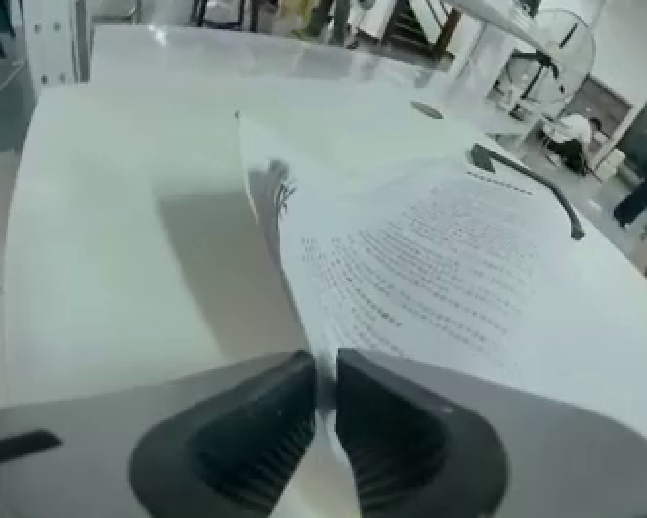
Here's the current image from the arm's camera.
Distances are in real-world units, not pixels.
> how far between the point at x=399, y=102 and the point at x=577, y=200
Tell me briefly.
That's roughly 3389 millimeters.
> Estimate depth: the point at x=237, y=266. Tell me briefly.
165 millimeters or so.
> Need depth of the point at x=376, y=96 from the camera. Tell me briefly.
It's roughly 401 millimeters from the lens.
> What's the camera depth reading for the point at x=139, y=356? Tell me briefly.
Approximately 122 millimeters.
> distance camera the point at x=425, y=24
Tell me briefly.
That's 3211 millimeters.
